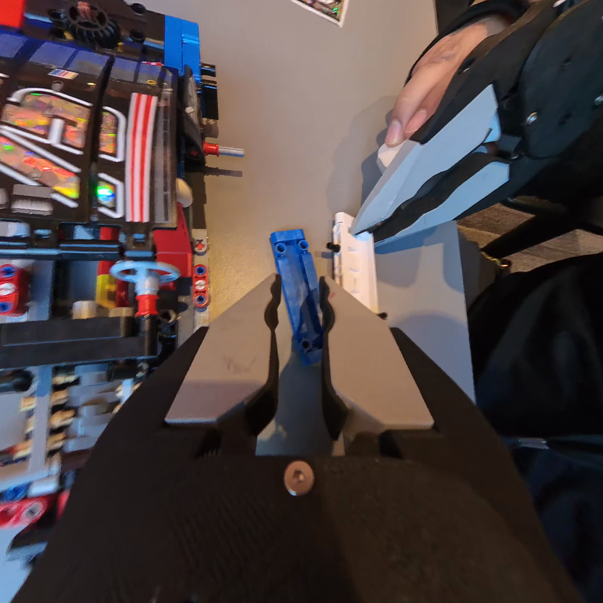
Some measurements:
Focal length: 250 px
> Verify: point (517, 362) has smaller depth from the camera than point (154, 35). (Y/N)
N
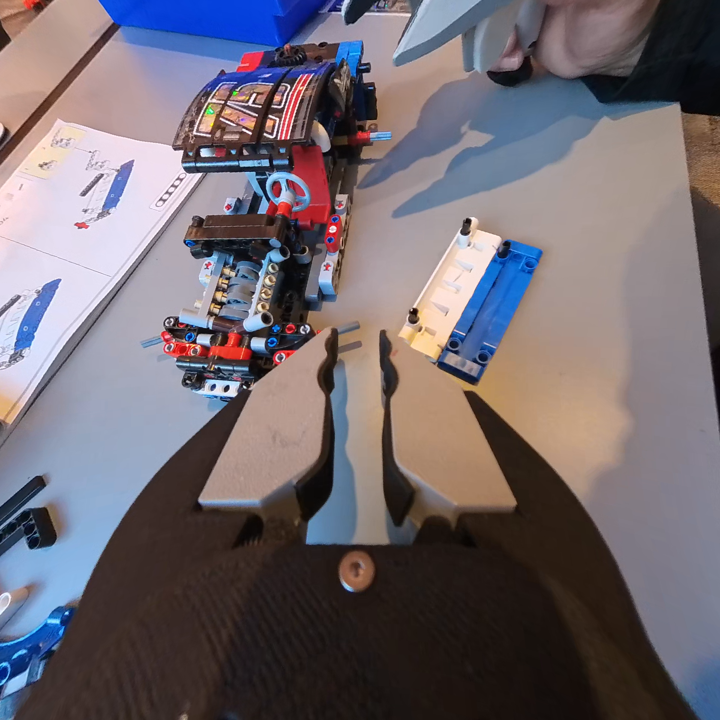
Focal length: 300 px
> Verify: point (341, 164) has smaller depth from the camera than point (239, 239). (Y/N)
N
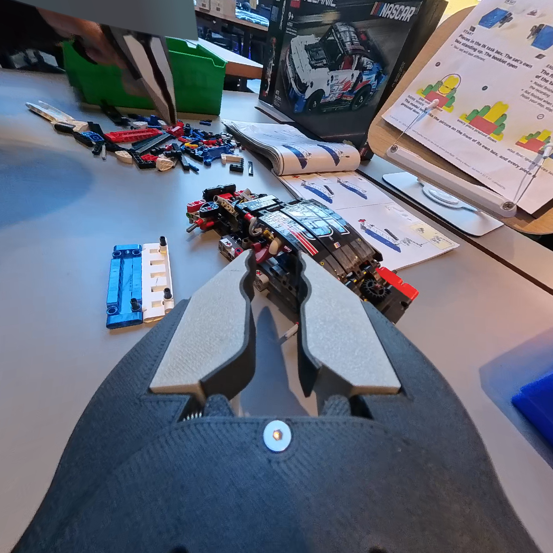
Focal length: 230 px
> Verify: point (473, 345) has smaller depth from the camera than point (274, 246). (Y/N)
N
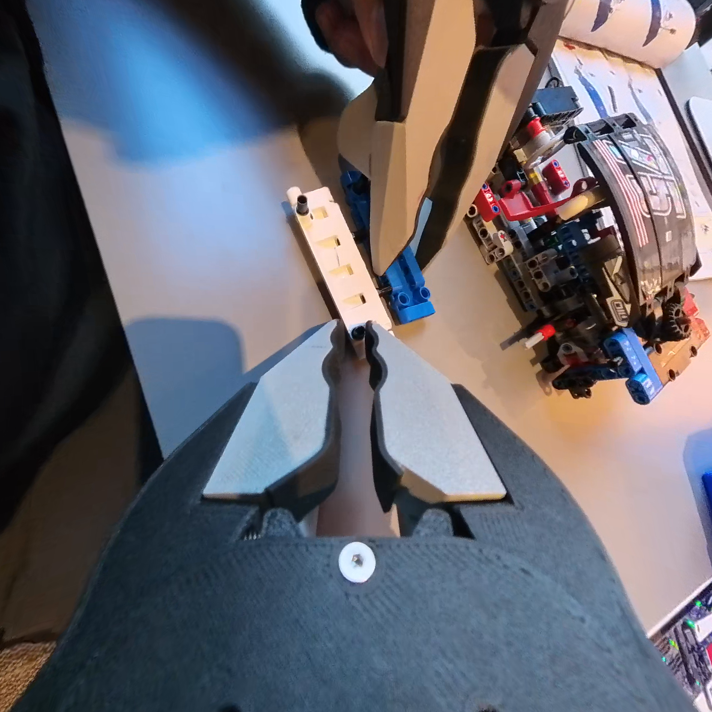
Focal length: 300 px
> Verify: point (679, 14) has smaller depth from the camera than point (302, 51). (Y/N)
N
